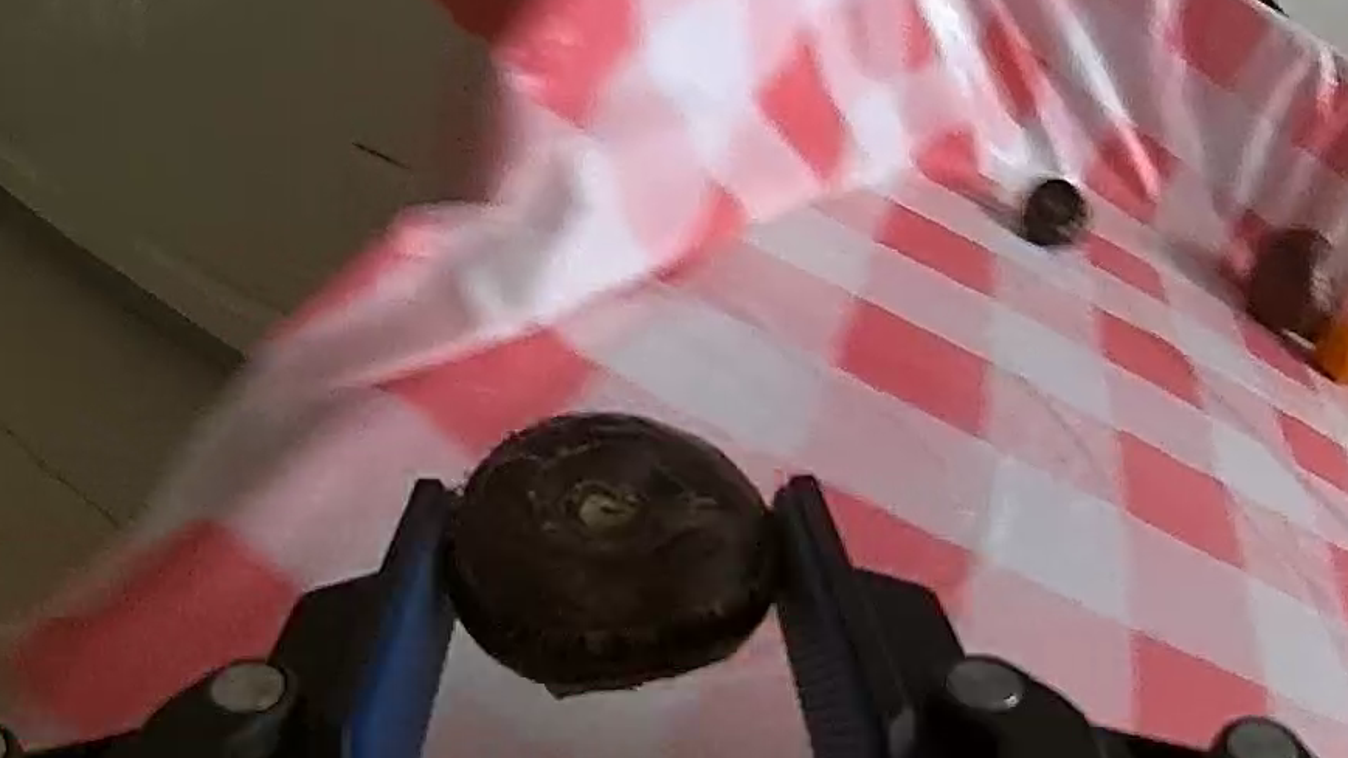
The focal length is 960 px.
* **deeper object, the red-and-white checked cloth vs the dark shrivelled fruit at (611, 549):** the red-and-white checked cloth
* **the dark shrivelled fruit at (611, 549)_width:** 37 millimeters
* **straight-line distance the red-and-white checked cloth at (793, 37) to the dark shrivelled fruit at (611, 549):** 305 millimeters
